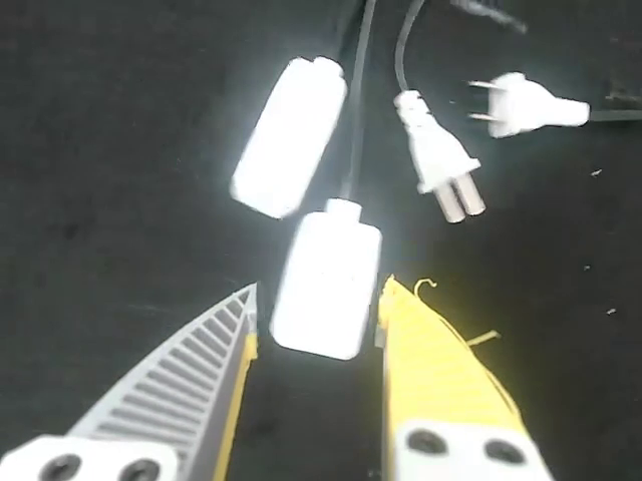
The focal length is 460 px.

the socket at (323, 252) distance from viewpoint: 151mm
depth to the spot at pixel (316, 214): 154mm
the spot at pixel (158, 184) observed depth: 159mm
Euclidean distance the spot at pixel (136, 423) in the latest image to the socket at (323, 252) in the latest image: 85mm
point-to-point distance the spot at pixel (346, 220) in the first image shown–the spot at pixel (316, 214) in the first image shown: 10mm
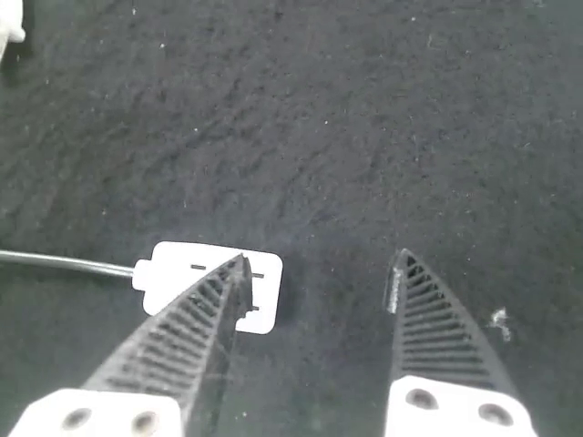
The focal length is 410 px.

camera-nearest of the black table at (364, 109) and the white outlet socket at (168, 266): The white outlet socket
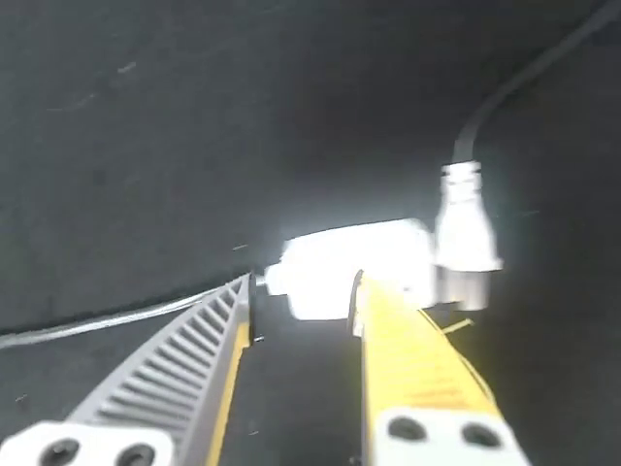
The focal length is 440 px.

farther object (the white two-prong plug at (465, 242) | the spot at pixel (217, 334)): The white two-prong plug at (465, 242)
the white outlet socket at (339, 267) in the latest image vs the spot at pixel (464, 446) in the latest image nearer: The spot at pixel (464, 446) in the latest image
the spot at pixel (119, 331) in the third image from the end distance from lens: 161mm
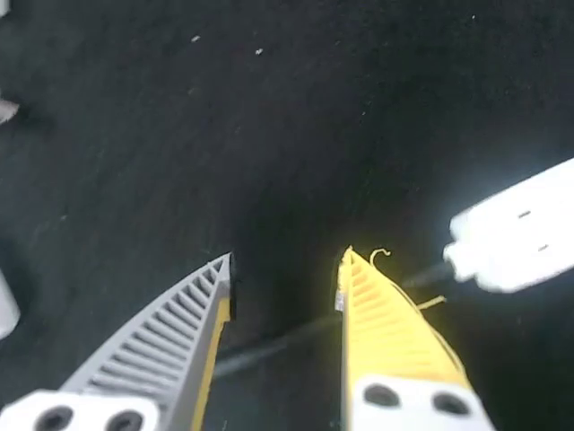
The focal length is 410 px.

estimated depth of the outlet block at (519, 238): 138mm
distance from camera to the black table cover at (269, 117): 155mm
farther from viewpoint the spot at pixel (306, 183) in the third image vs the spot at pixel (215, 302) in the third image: The spot at pixel (306, 183) in the third image
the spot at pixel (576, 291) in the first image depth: 191mm
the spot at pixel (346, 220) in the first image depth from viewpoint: 155mm
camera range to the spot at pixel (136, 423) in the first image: 79mm
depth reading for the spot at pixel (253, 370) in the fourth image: 144mm
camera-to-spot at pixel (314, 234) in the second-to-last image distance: 167mm
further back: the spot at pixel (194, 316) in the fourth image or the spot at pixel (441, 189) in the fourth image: The spot at pixel (441, 189) in the fourth image
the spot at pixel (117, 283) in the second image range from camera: 172mm
